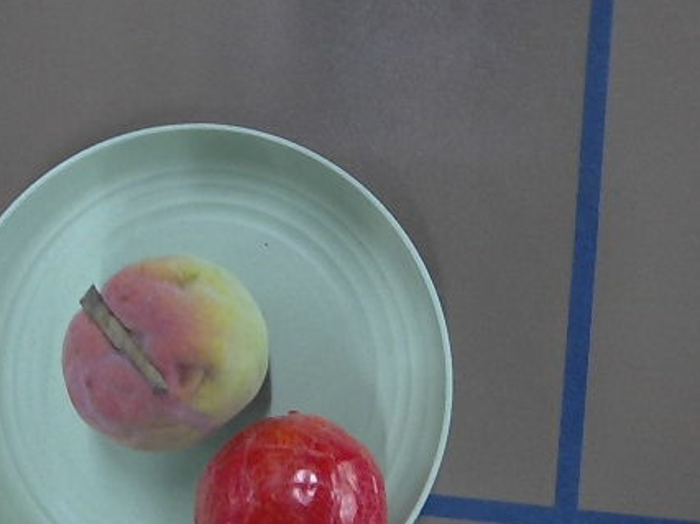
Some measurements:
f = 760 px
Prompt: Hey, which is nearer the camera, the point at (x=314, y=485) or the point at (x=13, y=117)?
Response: The point at (x=314, y=485) is closest.

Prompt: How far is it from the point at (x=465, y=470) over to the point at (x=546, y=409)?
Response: I get 1.8 inches.

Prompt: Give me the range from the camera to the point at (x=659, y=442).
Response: Maybe 13.7 inches.

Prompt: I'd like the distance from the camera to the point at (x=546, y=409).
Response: It's about 13.8 inches away.

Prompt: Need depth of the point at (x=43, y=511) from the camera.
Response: The camera is 13.4 inches from the point at (x=43, y=511).

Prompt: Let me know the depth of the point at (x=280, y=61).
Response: 14.4 inches from the camera.

